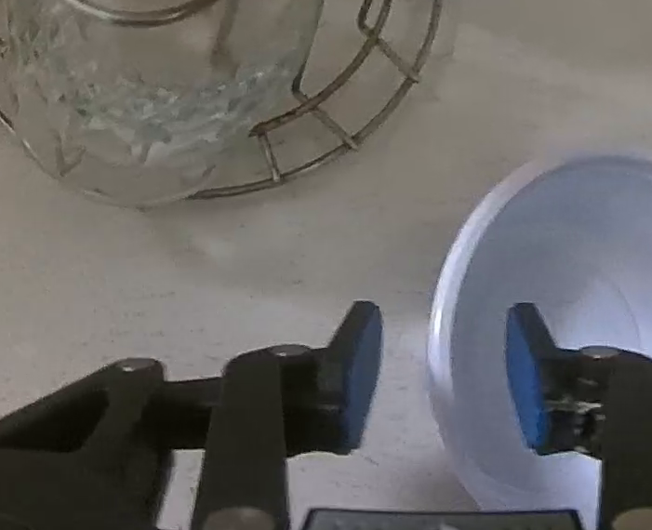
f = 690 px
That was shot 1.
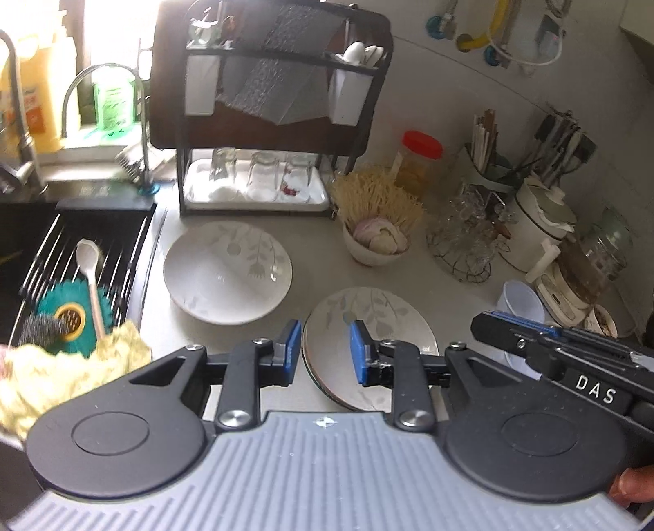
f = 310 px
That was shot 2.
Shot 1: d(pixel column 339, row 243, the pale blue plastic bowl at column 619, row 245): 8.5 cm
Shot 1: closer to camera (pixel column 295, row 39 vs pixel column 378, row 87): Pixel column 295, row 39
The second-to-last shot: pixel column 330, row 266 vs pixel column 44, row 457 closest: Pixel column 44, row 457
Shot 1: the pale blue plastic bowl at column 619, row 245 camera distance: 19.9 cm
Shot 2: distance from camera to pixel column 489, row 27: 40.9 cm
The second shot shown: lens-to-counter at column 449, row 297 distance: 53.1 cm
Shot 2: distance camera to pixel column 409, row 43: 48.1 cm
